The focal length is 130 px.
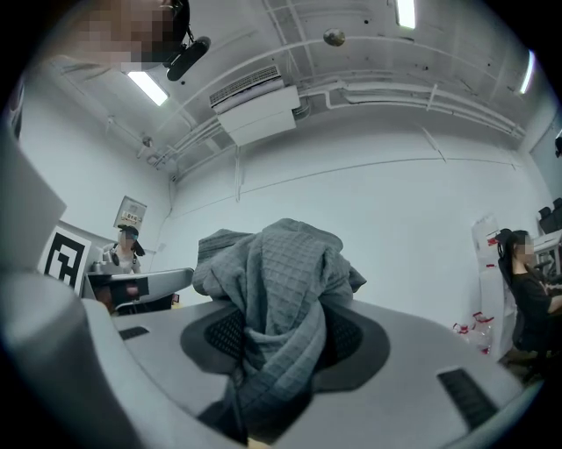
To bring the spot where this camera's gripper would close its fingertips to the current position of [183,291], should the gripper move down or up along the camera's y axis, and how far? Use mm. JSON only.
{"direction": "down", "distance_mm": 842}

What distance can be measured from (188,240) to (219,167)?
4.188 feet

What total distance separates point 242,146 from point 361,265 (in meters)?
2.39

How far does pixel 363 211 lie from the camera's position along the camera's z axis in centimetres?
107.9

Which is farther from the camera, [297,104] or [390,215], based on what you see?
[297,104]

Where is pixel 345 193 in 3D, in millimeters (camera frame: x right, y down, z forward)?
(597, -312, 1191)

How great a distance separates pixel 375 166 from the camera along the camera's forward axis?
117.8 centimetres

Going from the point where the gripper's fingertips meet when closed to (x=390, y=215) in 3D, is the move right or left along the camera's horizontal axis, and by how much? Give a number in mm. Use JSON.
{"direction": "right", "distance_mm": 951}

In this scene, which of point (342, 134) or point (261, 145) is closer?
point (342, 134)

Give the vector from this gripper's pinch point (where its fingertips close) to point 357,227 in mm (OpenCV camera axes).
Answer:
(646, -37, 948)

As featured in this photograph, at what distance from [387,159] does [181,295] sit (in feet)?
10.14

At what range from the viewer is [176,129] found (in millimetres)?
1498

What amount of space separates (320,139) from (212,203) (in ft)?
5.63

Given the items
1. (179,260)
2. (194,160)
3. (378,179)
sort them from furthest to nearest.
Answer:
(194,160) > (179,260) > (378,179)

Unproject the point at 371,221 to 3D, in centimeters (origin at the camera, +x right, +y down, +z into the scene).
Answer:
(76.0, -3.8, 103.2)

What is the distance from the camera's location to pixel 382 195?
1.06 m

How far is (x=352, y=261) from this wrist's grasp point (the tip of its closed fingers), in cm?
106.6

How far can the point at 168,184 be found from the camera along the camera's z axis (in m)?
2.10

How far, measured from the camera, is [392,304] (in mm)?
765

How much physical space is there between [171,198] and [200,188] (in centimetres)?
86.2

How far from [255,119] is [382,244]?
1.89m

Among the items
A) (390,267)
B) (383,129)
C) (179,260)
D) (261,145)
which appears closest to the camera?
(390,267)

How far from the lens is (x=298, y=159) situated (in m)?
1.53

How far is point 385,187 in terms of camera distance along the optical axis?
107.3 centimetres

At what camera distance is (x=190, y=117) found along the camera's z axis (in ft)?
4.62

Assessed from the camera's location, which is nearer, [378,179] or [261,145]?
[378,179]

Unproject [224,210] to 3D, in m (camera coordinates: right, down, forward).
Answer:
(-0.761, -0.203, 1.623)
